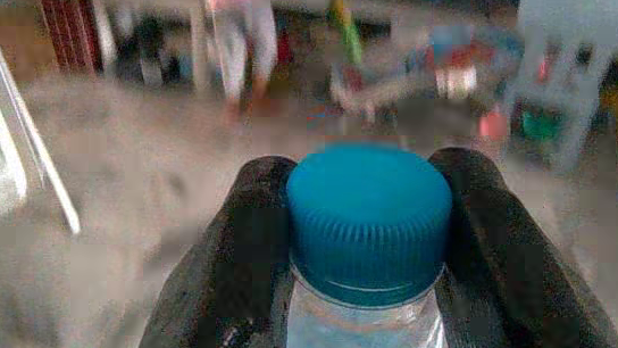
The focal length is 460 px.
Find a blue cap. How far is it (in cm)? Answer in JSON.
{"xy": [368, 204], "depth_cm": 7.4}
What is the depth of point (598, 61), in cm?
130.3
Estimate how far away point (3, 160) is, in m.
0.808
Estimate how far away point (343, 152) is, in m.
0.087
